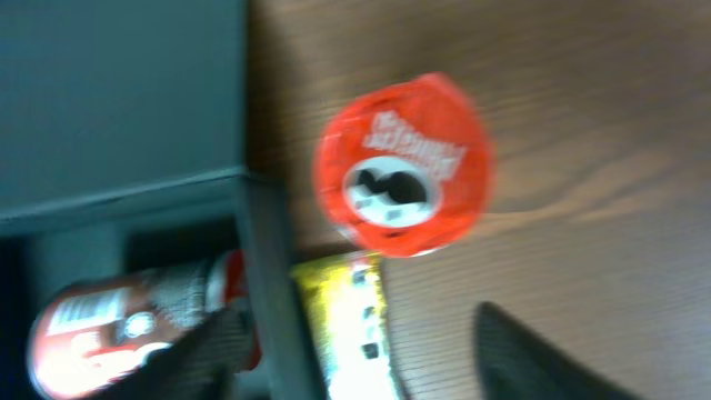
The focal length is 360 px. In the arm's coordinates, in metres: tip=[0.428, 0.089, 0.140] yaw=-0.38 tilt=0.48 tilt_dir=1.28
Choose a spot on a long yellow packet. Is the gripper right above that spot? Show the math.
Long yellow packet: at (339, 282)
Spot straight below the gripper: (362, 264)
Error right in the image ≈ -0.015 m
Error up in the image ≈ -0.011 m
Image right, in the arm's axes = (cos(yaw), sin(yaw)) = (cos(-0.38), sin(-0.38)) = (0.929, -0.371)
Image up, in the arm's axes = (-sin(yaw), cos(yaw)) = (0.371, 0.929)
Move = error right · image right + error up · image up = -0.015 · (0.929, -0.371) + (-0.011) · (0.371, 0.929) = (-0.018, -0.005) m
New position = tip + move = (0.428, 0.089) + (-0.018, -0.005) = (0.410, 0.084) m
Length of the move = √((-0.018)² + (-0.005)²) = 0.019 m
Lined up (within 0.02 m)? 0.019 < 0.02, so yes
